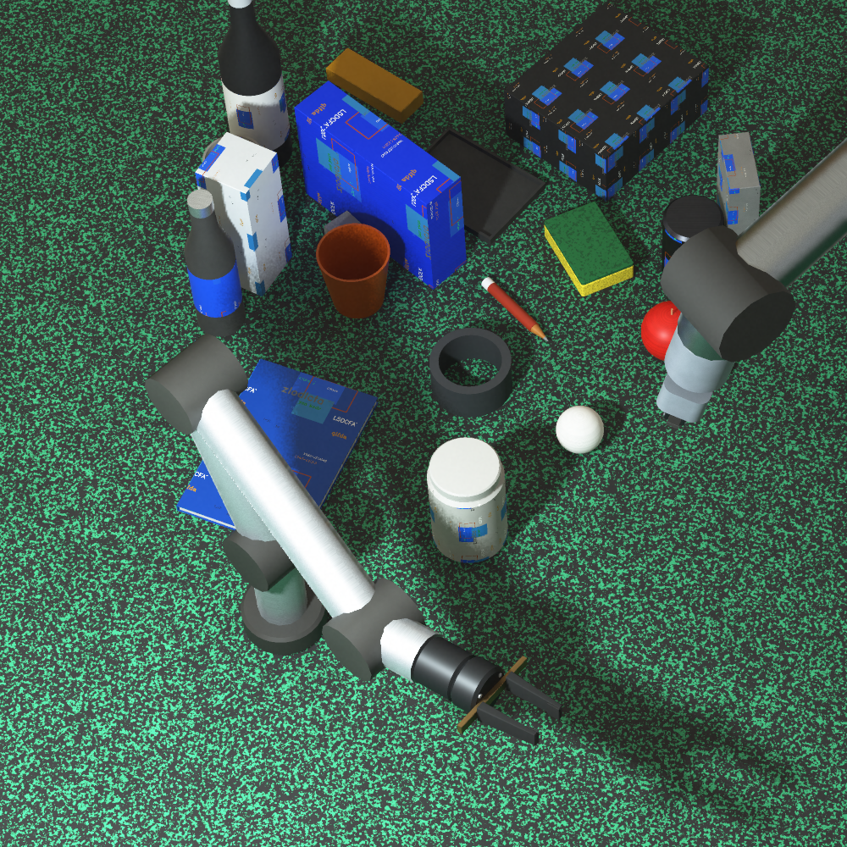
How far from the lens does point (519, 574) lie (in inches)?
136.56

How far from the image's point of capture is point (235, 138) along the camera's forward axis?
3.602 meters

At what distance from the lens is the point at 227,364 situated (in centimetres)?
314.9

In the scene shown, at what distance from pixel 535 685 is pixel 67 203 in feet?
3.042

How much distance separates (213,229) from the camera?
3.544m

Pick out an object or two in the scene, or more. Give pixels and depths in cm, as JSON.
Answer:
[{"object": "box", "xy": [382, 182], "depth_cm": 362.4}]

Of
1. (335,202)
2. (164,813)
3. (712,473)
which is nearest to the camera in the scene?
(164,813)

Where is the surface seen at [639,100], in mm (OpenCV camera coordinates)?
(271, -404, 3753)

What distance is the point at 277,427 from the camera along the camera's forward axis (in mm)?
3592

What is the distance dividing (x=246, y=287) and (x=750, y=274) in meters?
0.847

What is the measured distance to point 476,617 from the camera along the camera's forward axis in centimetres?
343.9

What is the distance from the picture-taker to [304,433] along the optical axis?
11.763 feet

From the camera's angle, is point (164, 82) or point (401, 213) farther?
point (164, 82)

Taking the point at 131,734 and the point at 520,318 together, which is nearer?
the point at 131,734

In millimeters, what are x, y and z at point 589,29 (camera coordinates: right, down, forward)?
(211, -503, 3826)

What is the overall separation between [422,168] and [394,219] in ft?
0.295

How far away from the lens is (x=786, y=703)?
3353 mm

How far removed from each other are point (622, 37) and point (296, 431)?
68.3 centimetres
